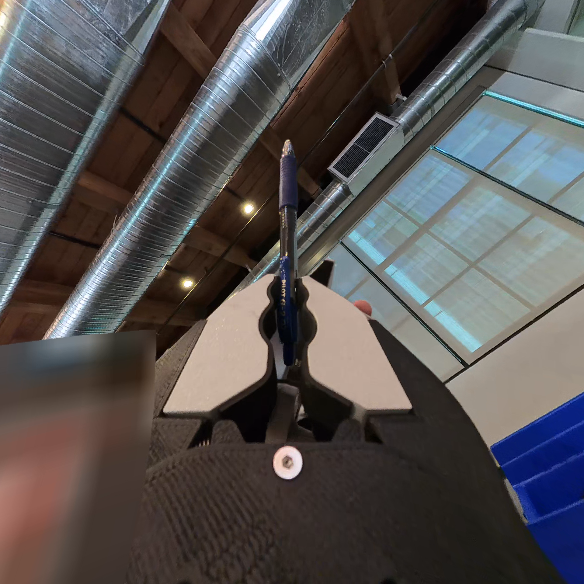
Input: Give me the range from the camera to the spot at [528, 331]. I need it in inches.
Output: 84.4
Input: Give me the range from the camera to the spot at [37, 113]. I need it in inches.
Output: 47.8
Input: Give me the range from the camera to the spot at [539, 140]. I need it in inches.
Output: 96.0
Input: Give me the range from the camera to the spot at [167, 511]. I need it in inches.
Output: 1.7
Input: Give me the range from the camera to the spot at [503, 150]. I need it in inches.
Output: 101.7
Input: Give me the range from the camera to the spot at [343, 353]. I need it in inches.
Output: 3.2
